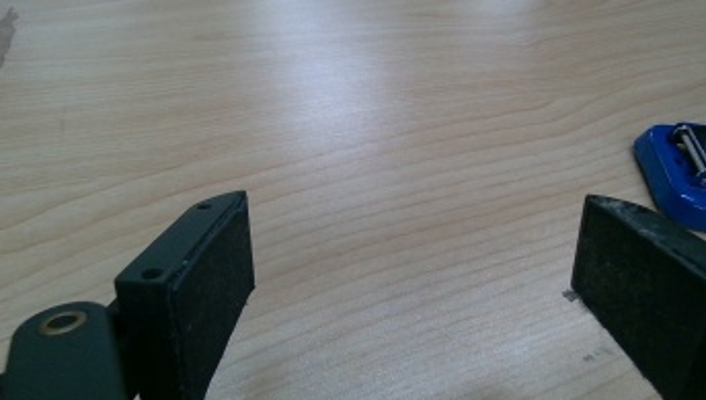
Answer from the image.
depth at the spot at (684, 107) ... 207 mm
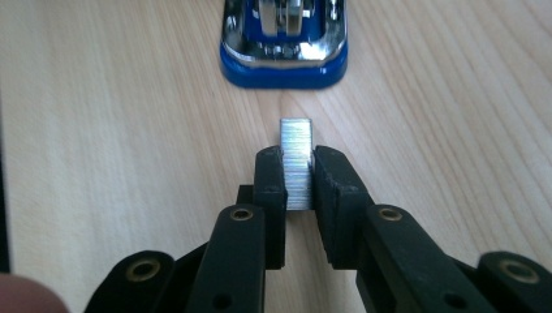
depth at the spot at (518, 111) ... 122 mm
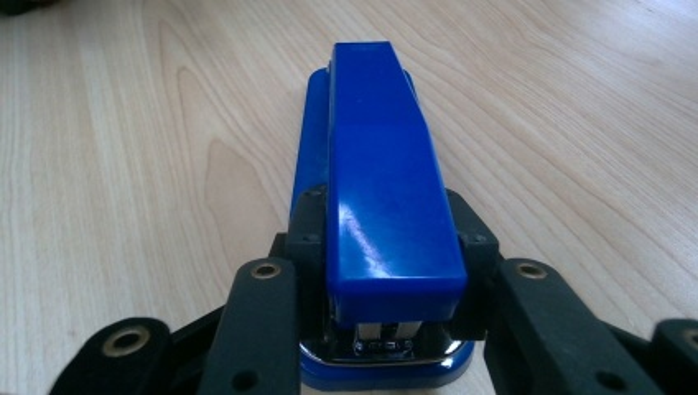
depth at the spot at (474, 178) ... 147 mm
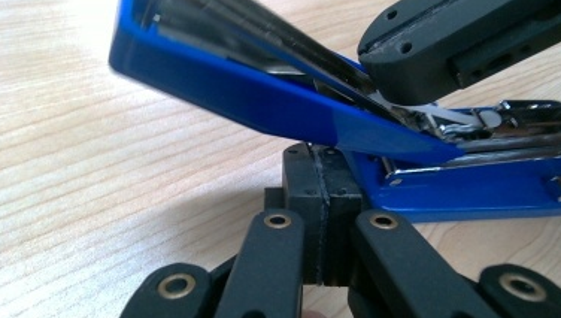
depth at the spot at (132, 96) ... 140 mm
